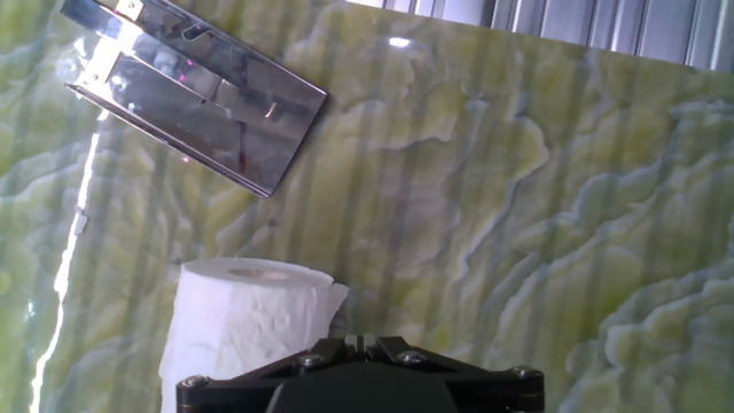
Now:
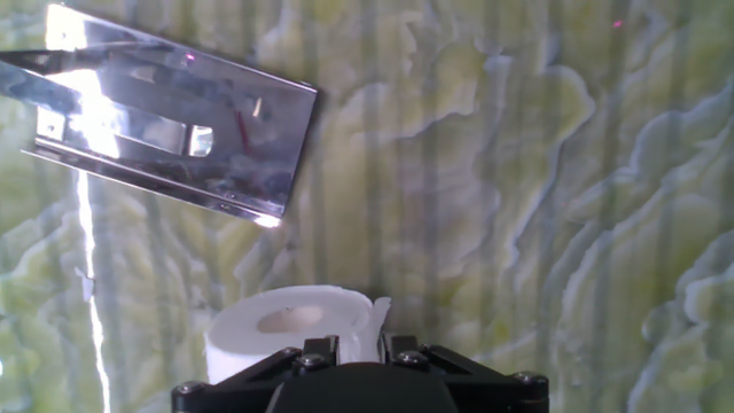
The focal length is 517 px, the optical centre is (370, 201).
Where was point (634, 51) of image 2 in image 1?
[586, 118]
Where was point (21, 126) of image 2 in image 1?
[69, 72]
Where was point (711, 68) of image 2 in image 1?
[646, 144]
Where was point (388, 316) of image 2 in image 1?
[344, 304]
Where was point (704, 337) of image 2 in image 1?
[619, 381]
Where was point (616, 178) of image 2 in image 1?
[559, 219]
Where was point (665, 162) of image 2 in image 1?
[601, 214]
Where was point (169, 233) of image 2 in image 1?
[168, 189]
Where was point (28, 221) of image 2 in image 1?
[46, 154]
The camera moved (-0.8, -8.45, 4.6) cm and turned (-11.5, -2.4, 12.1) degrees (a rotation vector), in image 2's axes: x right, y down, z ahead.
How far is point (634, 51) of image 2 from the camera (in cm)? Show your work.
Match in image 1: (586, 118)
Lens distortion: small
Corrected for the turn = (586, 118) rotated by (11.5, 2.4, -12.1) degrees = (591, -46)
Disparity in y = -46 - 51 = -97 px
Pixels from centre = -46 - 201 = -247 px
Depth = (focal length * move down - pixels from centre * move ahead) / disparity = (517 * (-8.45) - (-247) * 4.6) / (-97) = (-4368.65 - (-1136.2)) / (-97) = -3232.45 / (-97) = 33.3 cm
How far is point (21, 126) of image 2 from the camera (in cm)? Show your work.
Match in image 1: (69, 72)
Lens distortion: small
Corrected for the turn = (69, 72) rotated by (11.5, 2.4, -12.1) degrees = (48, 29)
Disparity in y = 29 - 126 = -97 px
Pixels from centre = 29 - 201 = -172 px
Depth = (focal length * move down - pixels from centre * move ahead) / disparity = (517 * (-8.45) - (-172) * 4.6) / (-97) = (-4368.65 - (-791.2)) / (-97) = -3577.45 / (-97) = 36.9 cm
